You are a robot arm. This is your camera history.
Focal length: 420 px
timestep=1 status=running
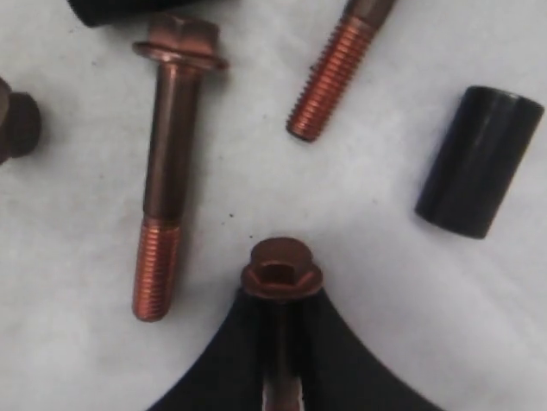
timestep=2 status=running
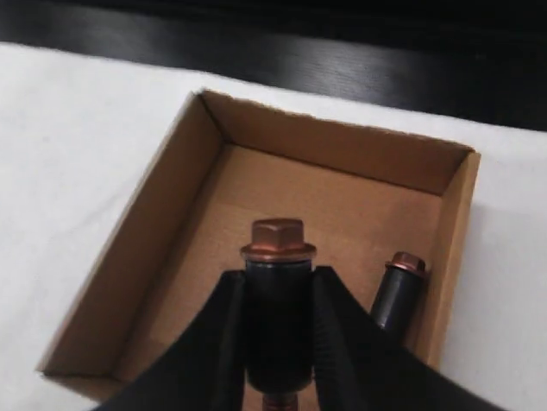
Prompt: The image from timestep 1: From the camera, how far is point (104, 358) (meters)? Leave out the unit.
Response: 0.115

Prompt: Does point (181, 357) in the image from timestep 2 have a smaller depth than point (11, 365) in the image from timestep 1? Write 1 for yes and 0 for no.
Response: 1

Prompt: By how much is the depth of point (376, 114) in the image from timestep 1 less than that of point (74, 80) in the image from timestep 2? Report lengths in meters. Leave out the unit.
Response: 0.199

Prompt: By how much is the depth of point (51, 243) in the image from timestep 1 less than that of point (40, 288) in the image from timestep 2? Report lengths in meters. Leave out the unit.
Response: 0.135

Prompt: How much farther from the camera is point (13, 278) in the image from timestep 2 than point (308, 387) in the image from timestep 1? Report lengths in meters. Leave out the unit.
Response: 0.149

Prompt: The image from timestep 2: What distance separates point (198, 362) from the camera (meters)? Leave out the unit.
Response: 0.082

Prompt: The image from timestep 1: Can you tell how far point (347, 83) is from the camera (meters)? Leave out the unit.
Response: 0.088

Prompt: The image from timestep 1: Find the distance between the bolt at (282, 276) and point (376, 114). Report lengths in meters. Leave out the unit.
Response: 0.044

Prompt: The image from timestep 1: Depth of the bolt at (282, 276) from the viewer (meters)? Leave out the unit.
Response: 0.101

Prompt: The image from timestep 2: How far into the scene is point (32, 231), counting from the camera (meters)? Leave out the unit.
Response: 0.253

